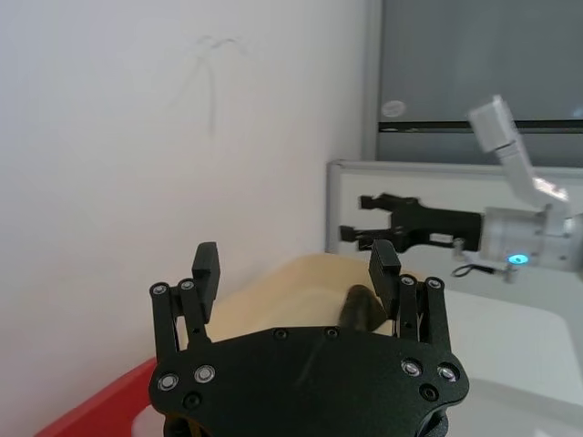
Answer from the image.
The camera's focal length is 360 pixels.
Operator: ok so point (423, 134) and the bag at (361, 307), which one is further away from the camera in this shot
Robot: Point (423, 134) sits farther back.
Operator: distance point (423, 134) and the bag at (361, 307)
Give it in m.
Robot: Roughly 0.677 m in a straight line.
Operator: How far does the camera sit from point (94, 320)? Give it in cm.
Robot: I'd say 41.4 cm.
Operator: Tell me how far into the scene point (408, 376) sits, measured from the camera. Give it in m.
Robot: Around 0.099 m.
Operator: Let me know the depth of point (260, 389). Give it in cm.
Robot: About 9.6 cm from the camera.
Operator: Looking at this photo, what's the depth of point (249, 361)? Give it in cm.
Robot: 10.4 cm or so.
